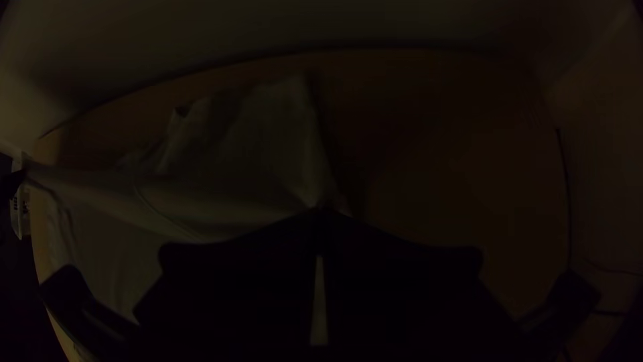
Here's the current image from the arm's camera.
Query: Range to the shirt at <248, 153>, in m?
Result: 0.17 m, roughly.
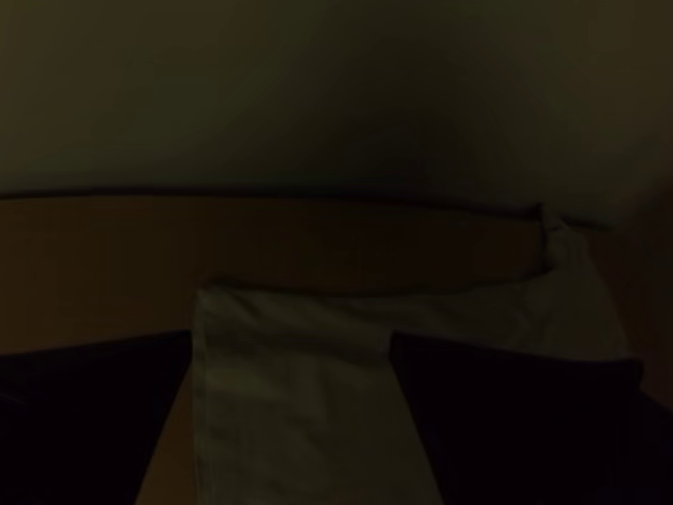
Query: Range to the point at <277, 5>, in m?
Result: 0.16 m, roughly.
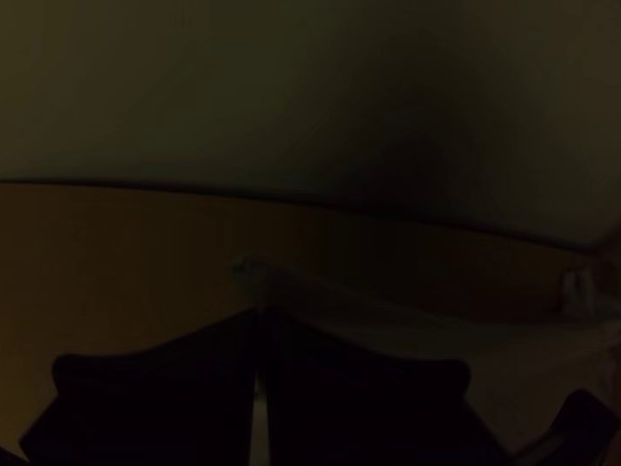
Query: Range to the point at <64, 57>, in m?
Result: 0.12 m, roughly.
